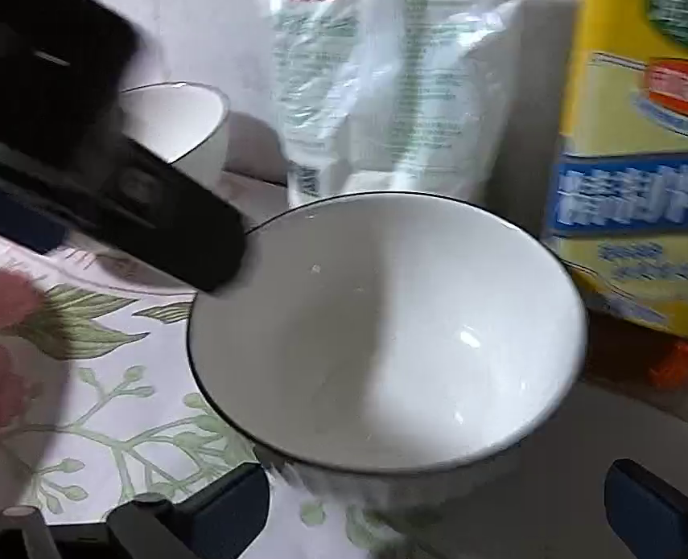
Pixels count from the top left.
[request] Is point (576, 336) in excess of 9 cm from the lens?
[reply] Yes.
[request] Tell me the distance between the camera and point (306, 257).
[reply] Approx. 21.6 cm.
[request] For my depth test, please say which of point (47, 314) and point (133, 17) is the farther object.
[reply] Point (133, 17).
[request] Depth reading at point (646, 540)?
[reply] Approx. 9.8 cm.
[request] how far point (306, 257) from point (47, 314)
[reply] Approx. 14.7 cm.
